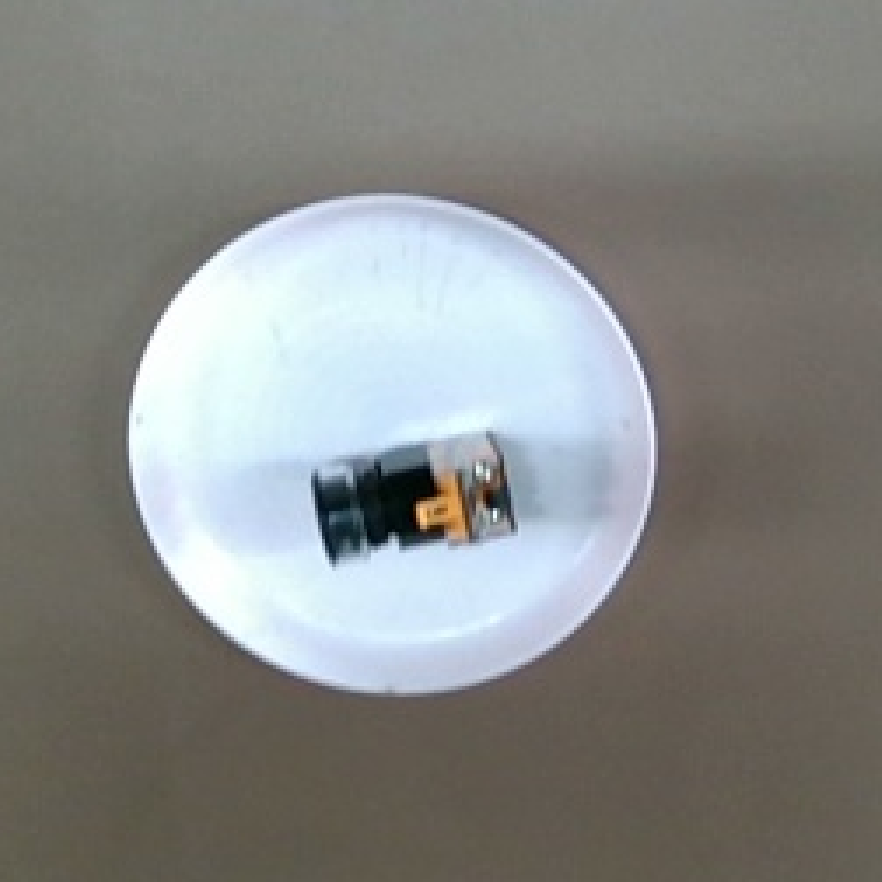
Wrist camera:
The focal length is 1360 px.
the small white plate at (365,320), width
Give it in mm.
185 mm

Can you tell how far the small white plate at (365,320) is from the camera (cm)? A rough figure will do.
48 cm

